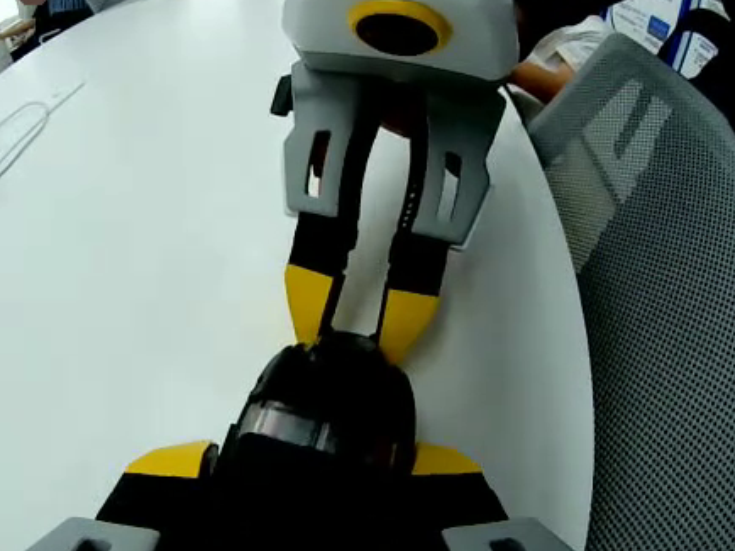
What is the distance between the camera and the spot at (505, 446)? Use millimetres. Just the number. 157
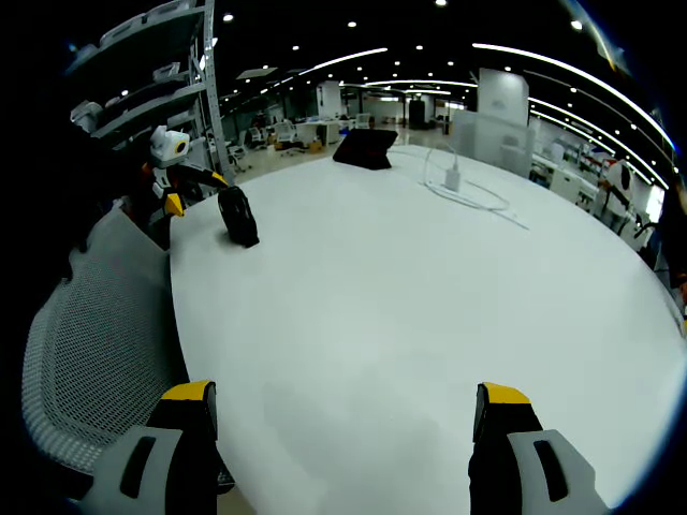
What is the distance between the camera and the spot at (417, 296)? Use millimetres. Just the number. 240
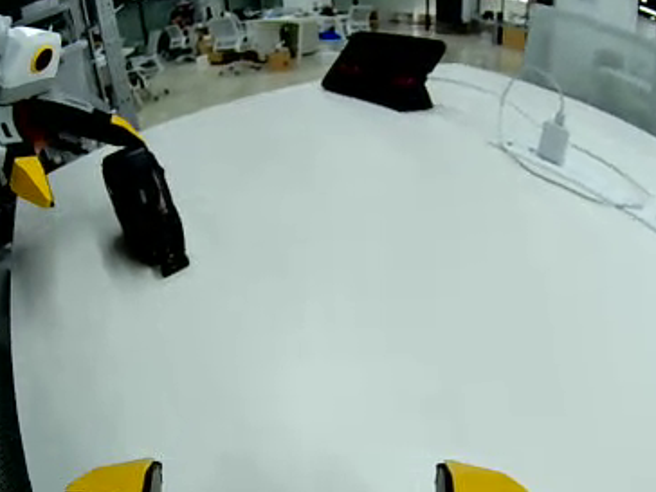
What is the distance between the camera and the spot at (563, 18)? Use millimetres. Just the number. 821
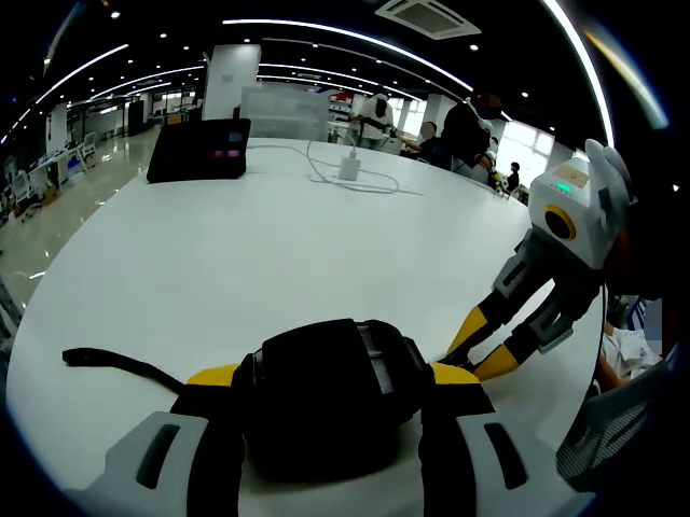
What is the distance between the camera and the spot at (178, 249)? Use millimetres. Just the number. 220
